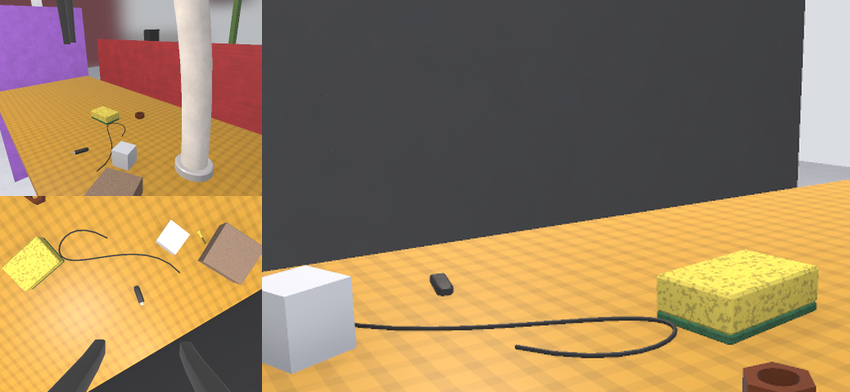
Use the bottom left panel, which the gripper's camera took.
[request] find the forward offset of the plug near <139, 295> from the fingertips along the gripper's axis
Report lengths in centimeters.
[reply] Around 29.2 centimeters
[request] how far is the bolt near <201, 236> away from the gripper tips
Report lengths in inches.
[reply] Around 13.4 inches
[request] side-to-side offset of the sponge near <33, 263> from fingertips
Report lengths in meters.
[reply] Left: 0.219 meters
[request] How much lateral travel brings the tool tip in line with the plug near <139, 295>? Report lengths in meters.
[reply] Left: 0.011 meters
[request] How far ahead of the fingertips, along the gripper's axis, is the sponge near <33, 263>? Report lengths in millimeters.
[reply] Around 266 millimeters
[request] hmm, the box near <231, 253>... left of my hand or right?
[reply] Right
